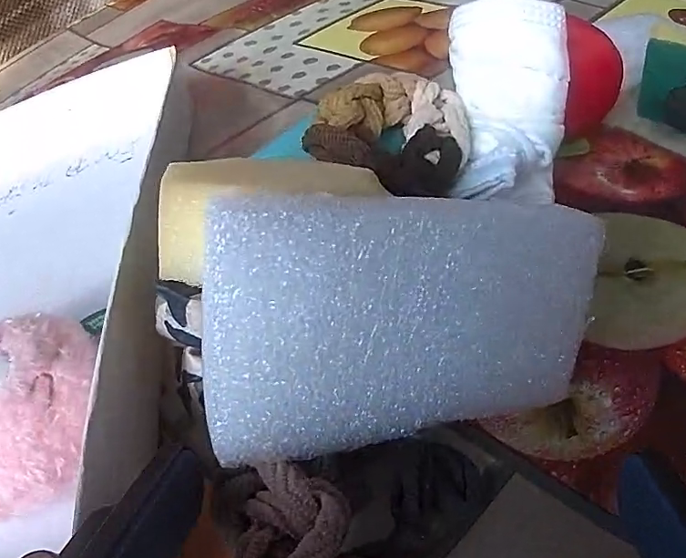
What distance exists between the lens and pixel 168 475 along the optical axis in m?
0.096

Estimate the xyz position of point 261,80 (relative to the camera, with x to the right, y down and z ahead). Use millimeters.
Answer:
(-51, -121, 328)

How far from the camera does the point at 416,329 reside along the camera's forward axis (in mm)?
111

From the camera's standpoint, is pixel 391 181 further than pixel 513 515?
Yes

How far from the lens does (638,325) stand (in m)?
0.152

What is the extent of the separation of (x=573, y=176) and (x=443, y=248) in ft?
0.412

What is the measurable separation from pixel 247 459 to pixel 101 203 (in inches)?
7.66

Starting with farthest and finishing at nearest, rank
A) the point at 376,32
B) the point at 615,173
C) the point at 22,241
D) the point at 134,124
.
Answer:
1. the point at 376,32
2. the point at 134,124
3. the point at 22,241
4. the point at 615,173

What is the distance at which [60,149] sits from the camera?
29.6 cm

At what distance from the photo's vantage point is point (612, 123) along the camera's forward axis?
0.754 ft

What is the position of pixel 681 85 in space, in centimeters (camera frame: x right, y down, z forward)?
(14.1, -8.6, 19.8)

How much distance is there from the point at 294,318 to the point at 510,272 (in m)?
0.046

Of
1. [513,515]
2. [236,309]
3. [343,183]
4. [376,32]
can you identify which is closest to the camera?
[236,309]

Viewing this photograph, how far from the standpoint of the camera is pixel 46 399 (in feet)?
0.388

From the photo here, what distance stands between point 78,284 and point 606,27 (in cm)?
29.0

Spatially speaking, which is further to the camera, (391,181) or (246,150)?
(246,150)

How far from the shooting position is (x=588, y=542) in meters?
0.114

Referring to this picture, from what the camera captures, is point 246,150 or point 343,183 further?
point 246,150

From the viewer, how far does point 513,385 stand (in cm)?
12.1

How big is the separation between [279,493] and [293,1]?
427 millimetres

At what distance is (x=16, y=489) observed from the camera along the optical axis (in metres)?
0.110

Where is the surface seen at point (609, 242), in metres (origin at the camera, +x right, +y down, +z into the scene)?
(0.092, -0.013, 0.179)

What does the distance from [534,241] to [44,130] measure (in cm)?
28.9
